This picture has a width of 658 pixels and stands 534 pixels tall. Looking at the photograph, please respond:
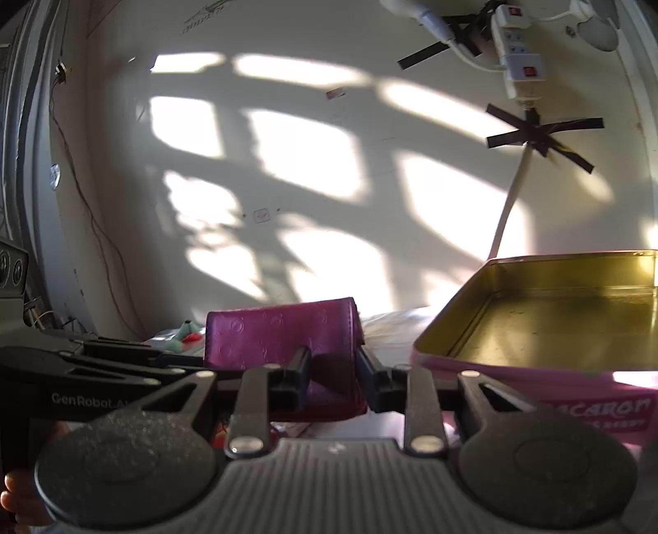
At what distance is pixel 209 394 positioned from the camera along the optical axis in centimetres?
7.3

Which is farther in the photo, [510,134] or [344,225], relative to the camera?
[344,225]

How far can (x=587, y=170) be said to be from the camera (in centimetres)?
33.6

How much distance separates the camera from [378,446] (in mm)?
56

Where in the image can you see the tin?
(535, 370)

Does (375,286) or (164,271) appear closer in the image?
(375,286)

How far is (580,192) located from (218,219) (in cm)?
66.5

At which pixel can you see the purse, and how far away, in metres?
[284, 333], 0.126 metres

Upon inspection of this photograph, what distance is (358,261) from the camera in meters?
0.52

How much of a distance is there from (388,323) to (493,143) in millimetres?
332

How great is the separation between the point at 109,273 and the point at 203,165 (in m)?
0.48

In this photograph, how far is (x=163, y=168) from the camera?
571 mm

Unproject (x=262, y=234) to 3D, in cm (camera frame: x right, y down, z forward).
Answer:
(-14.0, -8.7, 55.6)

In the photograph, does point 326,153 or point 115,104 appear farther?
point 115,104

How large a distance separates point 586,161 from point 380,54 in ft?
1.22

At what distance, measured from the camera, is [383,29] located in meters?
0.36

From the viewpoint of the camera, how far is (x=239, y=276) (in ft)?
1.99

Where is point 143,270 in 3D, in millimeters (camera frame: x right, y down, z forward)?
(-522, -27, 700)

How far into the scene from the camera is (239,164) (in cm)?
51.8
